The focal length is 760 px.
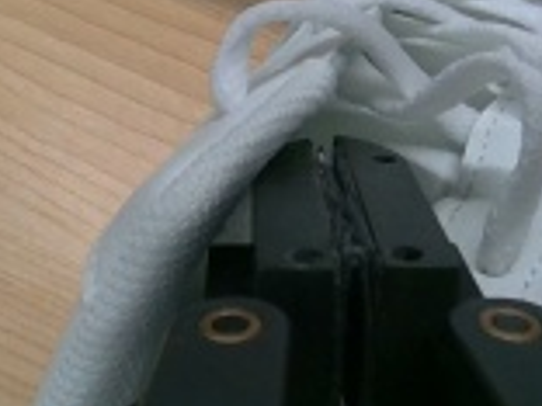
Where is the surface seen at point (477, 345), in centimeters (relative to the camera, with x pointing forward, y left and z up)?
(7.0, -1.9, -1.3)

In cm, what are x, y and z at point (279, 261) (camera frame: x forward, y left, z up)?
(8.0, -0.1, -0.6)

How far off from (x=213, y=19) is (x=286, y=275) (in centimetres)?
18.1

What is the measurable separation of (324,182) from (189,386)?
0.047 metres

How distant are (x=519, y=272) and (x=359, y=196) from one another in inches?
1.13

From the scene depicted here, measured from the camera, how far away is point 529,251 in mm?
109

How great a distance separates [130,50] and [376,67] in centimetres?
13.8

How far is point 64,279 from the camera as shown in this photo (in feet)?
0.670

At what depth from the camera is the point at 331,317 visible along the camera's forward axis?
0.080m

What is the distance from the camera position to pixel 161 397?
0.208 feet

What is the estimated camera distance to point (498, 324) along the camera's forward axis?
74 millimetres

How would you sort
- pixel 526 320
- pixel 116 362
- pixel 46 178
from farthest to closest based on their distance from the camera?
pixel 46 178, pixel 116 362, pixel 526 320

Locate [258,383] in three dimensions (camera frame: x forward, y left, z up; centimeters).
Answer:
(6.5, 0.1, -1.5)

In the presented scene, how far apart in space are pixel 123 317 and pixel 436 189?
54 millimetres

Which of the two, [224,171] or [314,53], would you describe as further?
[314,53]

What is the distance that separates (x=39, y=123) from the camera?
232mm

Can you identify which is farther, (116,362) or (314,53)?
(314,53)

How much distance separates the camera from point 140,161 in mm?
221

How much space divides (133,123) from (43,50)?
0.156 ft

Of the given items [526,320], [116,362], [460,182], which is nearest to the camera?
[526,320]

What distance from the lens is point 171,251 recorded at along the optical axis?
0.094m

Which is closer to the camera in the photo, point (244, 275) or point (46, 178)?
point (244, 275)

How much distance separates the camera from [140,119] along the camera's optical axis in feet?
0.750
